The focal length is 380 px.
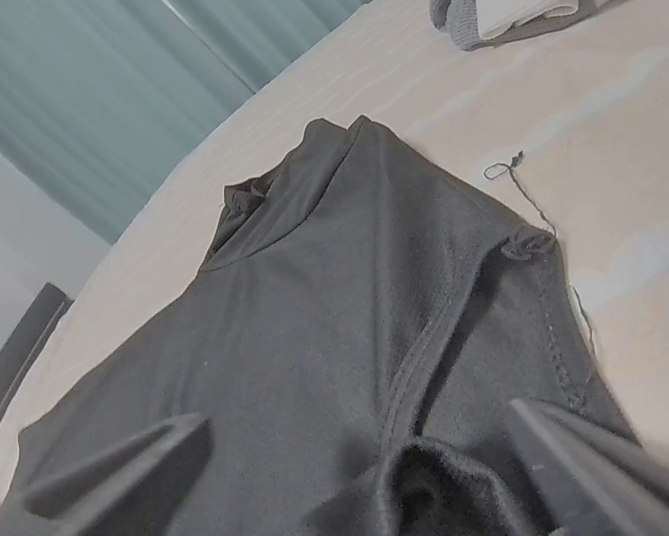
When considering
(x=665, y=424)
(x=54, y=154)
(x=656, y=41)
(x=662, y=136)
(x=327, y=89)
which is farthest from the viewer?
(x=54, y=154)

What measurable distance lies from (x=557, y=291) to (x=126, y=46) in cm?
191.3

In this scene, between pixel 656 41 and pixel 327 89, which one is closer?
pixel 656 41

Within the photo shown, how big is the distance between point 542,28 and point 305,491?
10.47 inches

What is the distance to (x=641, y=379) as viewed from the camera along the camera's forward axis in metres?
0.07

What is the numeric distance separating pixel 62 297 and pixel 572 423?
264.1 cm

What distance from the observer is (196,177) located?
0.77m

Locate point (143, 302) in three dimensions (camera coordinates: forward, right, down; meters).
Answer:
(0.405, -0.217, 0.042)

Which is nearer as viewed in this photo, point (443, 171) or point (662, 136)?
point (662, 136)

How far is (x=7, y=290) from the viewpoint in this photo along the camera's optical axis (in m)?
1.85

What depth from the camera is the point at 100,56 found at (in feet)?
4.69

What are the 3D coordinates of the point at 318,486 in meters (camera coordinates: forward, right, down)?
(0.109, -0.005, 0.067)

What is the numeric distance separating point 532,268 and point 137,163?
2183mm

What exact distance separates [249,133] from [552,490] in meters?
0.67

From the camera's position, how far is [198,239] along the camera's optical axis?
40.3 cm

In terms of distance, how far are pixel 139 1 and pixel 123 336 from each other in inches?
61.73

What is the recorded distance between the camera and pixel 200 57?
4.642ft

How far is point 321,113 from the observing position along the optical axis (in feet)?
1.31

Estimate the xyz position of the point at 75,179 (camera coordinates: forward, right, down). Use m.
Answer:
(2.016, -1.604, -0.507)

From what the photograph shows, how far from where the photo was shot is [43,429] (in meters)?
0.37

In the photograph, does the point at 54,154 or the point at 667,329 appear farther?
the point at 54,154

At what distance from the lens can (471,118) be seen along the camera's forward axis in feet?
0.60

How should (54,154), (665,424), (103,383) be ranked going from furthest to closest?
1. (54,154)
2. (103,383)
3. (665,424)
